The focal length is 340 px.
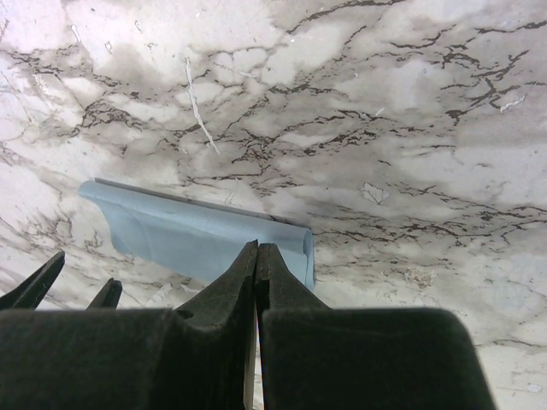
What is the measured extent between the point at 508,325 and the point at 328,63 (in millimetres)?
145

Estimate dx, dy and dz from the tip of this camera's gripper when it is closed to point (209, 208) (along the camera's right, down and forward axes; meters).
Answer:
(-0.028, -0.017, 0.032)

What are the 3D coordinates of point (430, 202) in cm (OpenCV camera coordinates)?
(6.2, -0.1, 13.4)

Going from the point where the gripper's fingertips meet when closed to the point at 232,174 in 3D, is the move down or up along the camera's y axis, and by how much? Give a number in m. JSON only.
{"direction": "up", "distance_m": 0.034}

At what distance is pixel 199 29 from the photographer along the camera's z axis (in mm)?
126

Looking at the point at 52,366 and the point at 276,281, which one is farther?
the point at 276,281

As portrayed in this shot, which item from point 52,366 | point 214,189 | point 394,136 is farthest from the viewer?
point 214,189

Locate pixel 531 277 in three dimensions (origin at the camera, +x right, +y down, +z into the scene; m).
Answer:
(0.105, 0.029, 0.137)

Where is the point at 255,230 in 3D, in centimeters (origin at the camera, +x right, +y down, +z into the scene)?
(-1.0, 1.2, 17.1)

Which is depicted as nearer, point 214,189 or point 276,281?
point 276,281

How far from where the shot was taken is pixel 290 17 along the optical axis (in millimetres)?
112

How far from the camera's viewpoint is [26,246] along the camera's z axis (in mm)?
304

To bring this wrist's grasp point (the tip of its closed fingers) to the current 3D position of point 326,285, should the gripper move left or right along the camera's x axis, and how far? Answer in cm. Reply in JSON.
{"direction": "right", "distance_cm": 3.5}

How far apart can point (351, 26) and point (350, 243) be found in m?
0.093

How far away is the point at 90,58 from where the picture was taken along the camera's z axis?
153 millimetres

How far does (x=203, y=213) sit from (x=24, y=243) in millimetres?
228

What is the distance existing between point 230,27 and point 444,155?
3.57 inches

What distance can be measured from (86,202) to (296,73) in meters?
0.174

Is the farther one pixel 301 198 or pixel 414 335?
pixel 301 198

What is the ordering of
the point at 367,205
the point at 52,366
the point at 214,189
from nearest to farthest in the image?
the point at 52,366
the point at 367,205
the point at 214,189

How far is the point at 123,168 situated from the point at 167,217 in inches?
1.47

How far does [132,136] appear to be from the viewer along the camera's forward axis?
0.564ft

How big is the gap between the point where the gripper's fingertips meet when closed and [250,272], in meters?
0.044

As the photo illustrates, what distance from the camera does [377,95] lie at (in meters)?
0.117

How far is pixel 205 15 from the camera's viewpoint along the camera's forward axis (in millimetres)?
122

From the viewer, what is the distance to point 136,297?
0.284 metres

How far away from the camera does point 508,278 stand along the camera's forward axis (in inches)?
5.54
